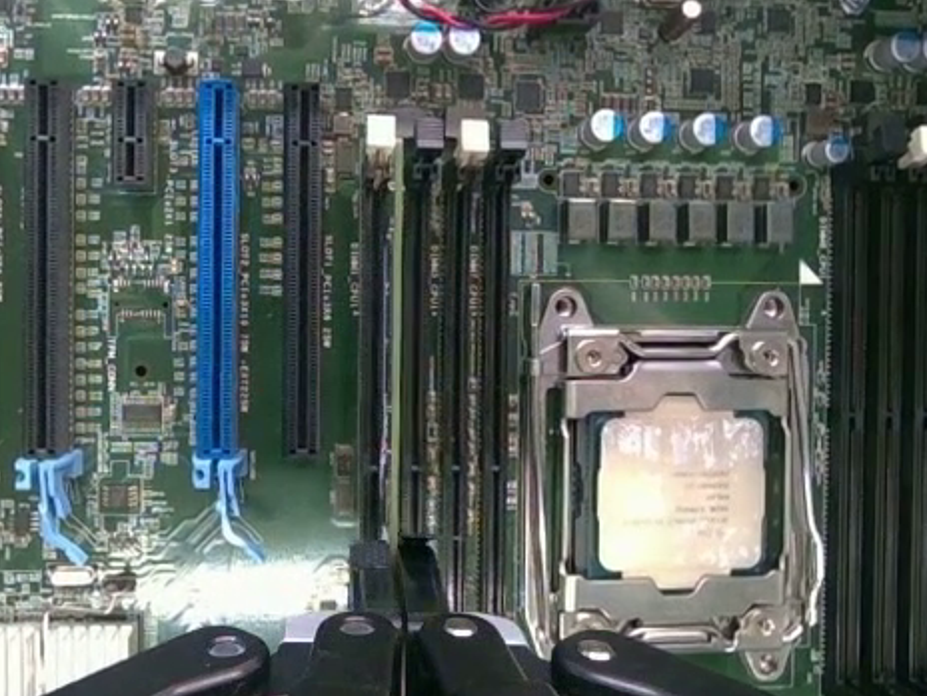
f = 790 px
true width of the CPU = 4 cm
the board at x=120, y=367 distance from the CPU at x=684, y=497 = 15 cm
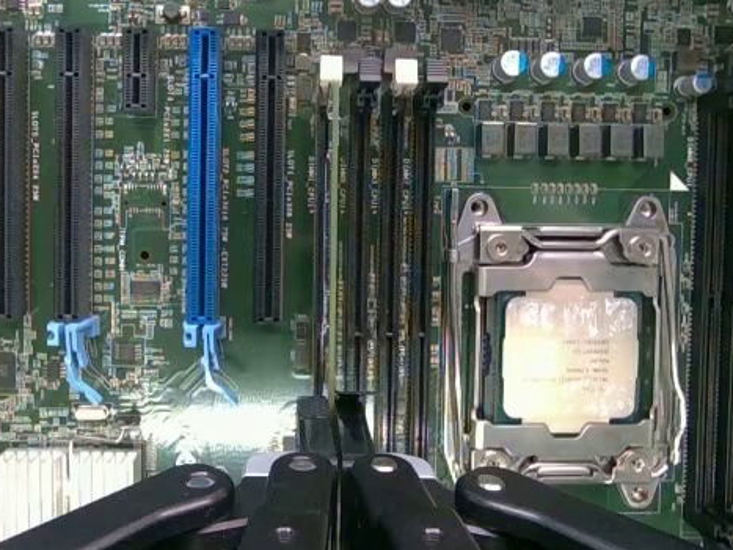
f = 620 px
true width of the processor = 4 cm
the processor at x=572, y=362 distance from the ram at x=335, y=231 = 9 cm
